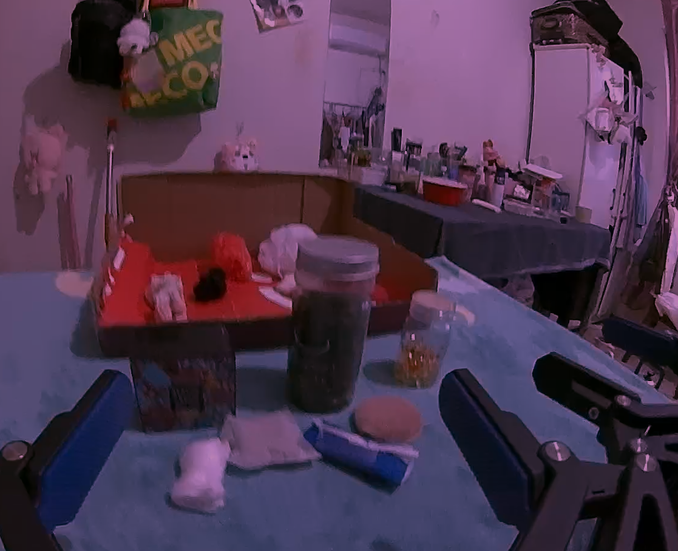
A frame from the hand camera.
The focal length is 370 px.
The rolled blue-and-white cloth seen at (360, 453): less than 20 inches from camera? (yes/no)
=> Yes.
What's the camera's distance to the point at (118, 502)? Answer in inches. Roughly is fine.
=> Approx. 6 inches.
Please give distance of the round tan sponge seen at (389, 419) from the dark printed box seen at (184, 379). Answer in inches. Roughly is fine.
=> Approx. 6 inches.
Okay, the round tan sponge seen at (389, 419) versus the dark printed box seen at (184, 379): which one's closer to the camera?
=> The dark printed box.
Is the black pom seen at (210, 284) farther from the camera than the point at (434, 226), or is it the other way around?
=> The point at (434, 226).
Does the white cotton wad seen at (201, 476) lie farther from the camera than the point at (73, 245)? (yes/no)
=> No.
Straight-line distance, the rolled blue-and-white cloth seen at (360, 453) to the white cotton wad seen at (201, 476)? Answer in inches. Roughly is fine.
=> Approx. 4 inches.
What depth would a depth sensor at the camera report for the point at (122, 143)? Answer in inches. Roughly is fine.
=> Approx. 44 inches.
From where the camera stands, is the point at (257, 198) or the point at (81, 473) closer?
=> The point at (81, 473).
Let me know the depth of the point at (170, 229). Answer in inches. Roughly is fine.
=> Approx. 20 inches.
